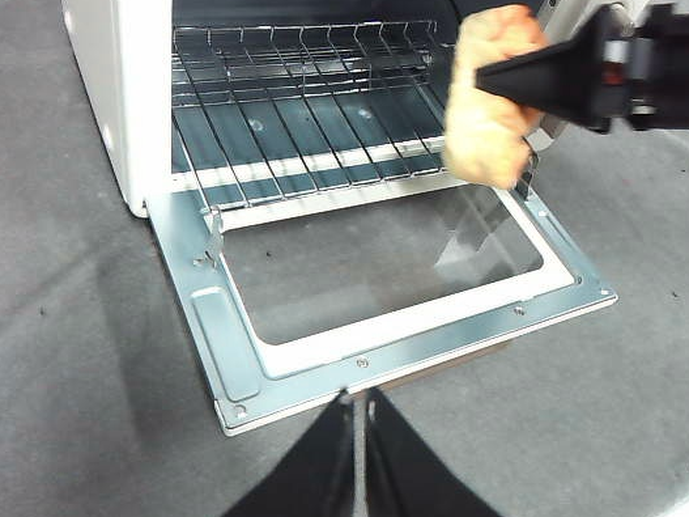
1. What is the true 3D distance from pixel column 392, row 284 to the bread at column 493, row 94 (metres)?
0.150 m
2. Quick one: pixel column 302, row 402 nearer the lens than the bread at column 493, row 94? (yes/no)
yes
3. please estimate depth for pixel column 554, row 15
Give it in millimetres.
392 mm
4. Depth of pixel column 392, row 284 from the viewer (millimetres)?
435 mm
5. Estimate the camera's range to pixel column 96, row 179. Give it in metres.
0.425 m
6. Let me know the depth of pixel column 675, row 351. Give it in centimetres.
46.3 cm
